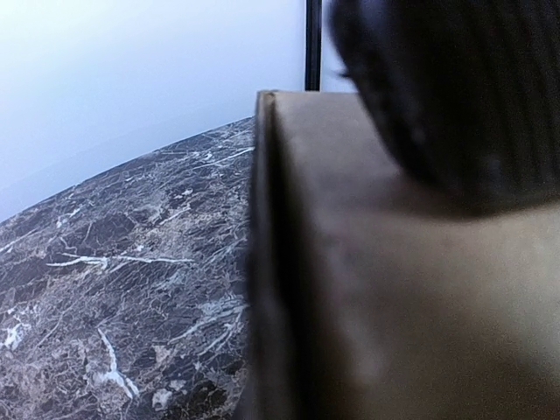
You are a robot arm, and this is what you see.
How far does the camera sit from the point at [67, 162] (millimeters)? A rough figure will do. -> around 403 millimetres
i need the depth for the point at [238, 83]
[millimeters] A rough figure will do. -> around 600 millimetres
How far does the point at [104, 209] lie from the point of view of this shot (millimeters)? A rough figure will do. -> around 341 millimetres
